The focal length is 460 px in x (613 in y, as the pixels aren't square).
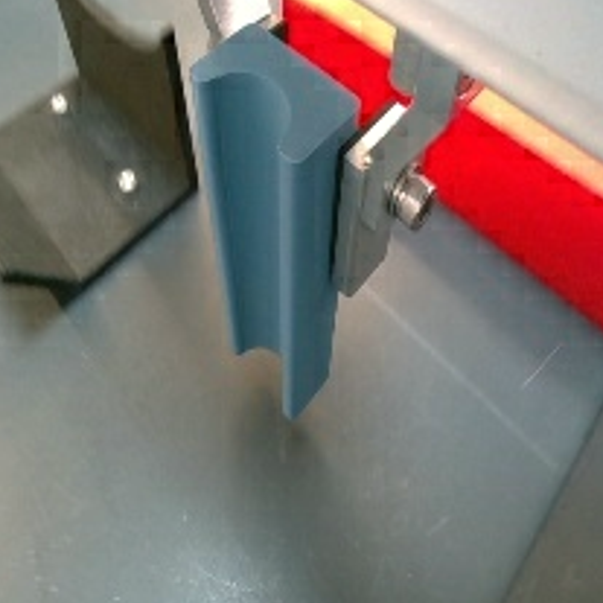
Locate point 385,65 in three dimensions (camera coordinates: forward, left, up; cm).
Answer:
(24.0, -4.4, 9.3)

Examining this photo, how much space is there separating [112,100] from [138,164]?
4.6 centimetres

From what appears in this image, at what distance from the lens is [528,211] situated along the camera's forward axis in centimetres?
22.2

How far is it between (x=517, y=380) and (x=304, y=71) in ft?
0.507

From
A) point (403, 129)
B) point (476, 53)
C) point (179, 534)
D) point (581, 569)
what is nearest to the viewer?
point (476, 53)

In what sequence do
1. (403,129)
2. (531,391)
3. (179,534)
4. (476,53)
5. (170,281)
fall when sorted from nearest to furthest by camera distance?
1. (476,53)
2. (403,129)
3. (179,534)
4. (531,391)
5. (170,281)

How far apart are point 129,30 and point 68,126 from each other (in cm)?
7.5

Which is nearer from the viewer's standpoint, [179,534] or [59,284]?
[179,534]

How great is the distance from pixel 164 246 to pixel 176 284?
2.1cm

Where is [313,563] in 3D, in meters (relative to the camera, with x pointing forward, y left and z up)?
(0.174, -0.004, -0.075)

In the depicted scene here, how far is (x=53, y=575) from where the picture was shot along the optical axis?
16.9 centimetres

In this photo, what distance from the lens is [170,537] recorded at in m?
0.177

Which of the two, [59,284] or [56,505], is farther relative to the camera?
[59,284]

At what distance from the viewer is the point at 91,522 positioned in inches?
7.00

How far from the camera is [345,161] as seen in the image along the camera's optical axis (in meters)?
0.108

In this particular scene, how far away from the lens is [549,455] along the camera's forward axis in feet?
0.641

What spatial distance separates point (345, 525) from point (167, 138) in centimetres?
17.3

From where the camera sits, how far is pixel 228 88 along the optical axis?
0.382 feet

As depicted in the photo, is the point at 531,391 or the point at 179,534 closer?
the point at 179,534

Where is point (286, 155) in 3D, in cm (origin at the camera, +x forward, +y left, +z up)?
(10.0, 0.3, 2.4)

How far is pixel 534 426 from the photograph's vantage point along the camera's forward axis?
0.201 metres

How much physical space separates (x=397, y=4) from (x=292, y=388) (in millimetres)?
107

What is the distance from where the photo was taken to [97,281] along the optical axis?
230mm
